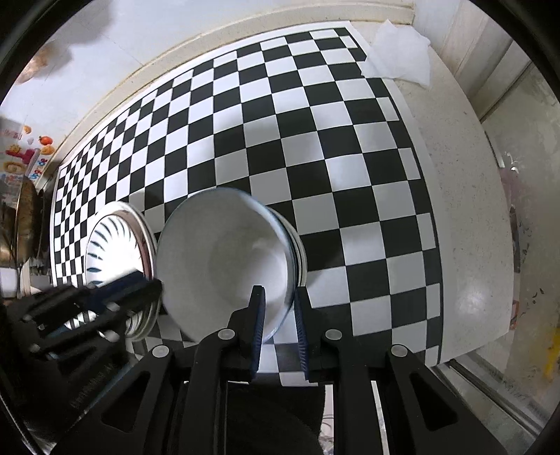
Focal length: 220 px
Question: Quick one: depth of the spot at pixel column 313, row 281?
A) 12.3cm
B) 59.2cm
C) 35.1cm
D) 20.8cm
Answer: D) 20.8cm

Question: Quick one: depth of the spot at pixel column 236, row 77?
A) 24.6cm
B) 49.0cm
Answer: A) 24.6cm

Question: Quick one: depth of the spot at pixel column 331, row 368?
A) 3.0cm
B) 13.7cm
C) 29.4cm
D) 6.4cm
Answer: D) 6.4cm

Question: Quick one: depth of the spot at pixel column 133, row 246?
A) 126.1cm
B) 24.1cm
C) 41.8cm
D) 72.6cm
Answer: B) 24.1cm

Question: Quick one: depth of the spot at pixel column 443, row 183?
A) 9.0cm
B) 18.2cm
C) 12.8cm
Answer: B) 18.2cm

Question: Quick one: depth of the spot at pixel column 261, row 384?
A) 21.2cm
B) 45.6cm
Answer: A) 21.2cm

